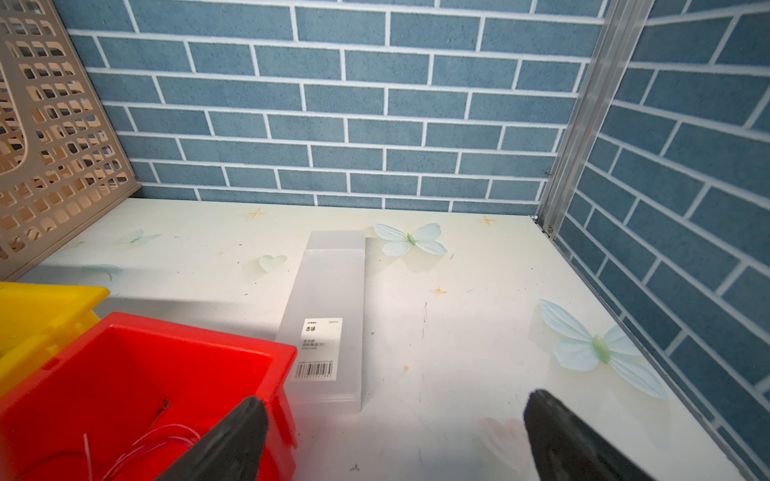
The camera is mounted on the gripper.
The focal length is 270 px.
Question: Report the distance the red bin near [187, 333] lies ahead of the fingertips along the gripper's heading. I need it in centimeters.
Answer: The along-axis distance from the fingertips to the red bin near [187, 333] works out to 5.7 cm.

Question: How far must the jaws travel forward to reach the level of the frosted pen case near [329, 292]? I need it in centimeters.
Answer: Counting only the direction the gripper points, the frosted pen case near [329, 292] is ahead of the jaw tips by 16.4 cm.

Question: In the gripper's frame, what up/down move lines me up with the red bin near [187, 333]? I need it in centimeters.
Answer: The gripper's vertical error to the red bin near [187, 333], expressed in its own frame, is 2.3 cm down.

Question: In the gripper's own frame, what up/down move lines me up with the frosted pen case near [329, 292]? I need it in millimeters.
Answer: The TCP, moving up or down in the tool frame to center on the frosted pen case near [329, 292], needs to go 71 mm down.

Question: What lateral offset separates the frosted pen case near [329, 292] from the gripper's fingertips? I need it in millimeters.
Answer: I need to move sideways to line up with the frosted pen case near [329, 292], and the move is 62 mm left.

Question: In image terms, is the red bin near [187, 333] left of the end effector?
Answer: yes

